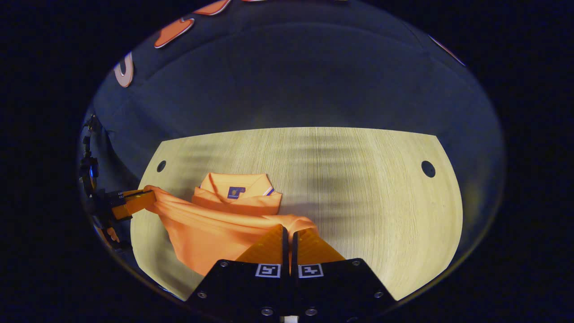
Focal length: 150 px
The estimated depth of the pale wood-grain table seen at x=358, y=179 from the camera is 10.5 in.
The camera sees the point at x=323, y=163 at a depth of 11.9 in.
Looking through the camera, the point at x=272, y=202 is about 10.1 in away.
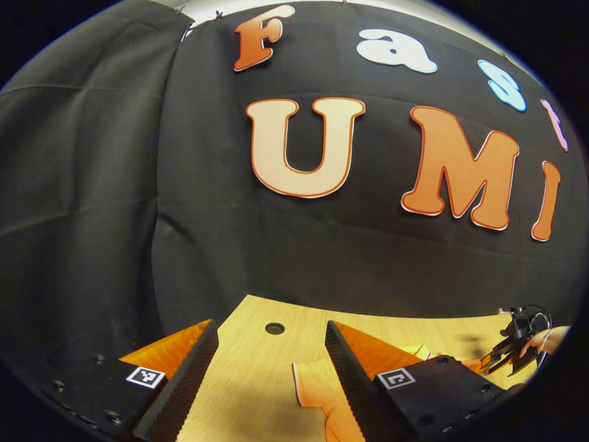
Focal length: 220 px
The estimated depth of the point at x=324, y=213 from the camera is 23.2 in.
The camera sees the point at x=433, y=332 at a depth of 19.8 in.
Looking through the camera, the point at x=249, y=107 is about 22.7 in away.
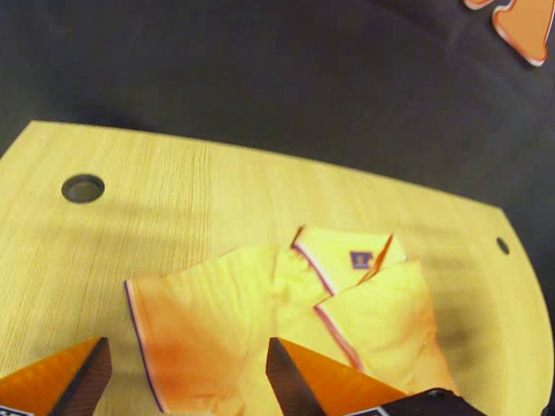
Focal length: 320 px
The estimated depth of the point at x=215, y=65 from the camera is 15.1 in.
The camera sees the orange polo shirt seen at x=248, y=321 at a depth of 11.7 in.
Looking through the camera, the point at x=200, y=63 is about 14.9 in away.
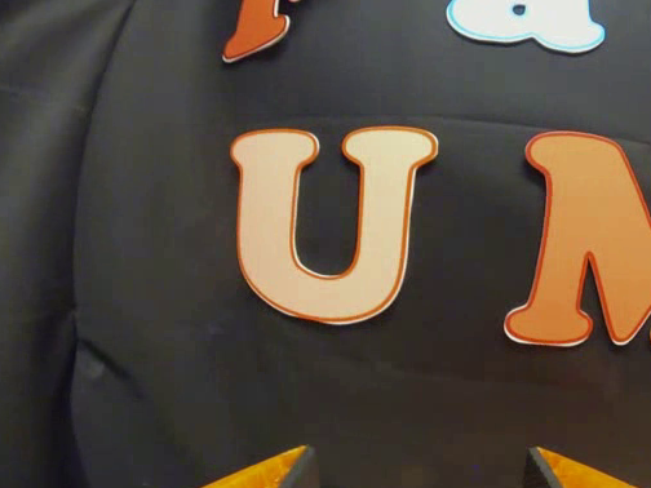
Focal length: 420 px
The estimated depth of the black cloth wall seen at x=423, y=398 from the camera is 21.9 in.
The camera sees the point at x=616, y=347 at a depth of 17.2 in.
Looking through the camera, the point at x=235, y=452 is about 27.2 in away.
